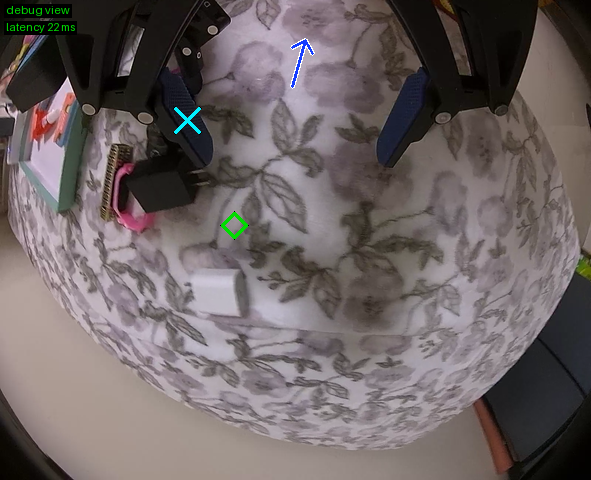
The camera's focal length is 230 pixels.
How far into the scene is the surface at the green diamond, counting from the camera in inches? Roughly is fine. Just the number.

8

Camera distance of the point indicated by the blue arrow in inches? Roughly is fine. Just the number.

6

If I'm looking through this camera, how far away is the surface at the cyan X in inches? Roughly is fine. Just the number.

3

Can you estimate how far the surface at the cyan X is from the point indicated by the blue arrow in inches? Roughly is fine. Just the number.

6

